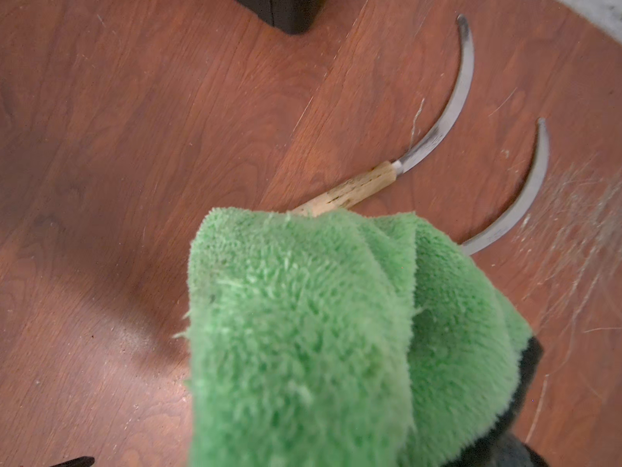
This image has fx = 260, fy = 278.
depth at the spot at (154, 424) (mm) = 245
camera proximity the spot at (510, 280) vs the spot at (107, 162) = spot at (107, 162)
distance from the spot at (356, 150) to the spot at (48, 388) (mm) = 356
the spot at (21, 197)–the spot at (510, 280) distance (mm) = 479
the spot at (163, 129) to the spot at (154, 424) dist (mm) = 260
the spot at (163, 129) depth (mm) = 241
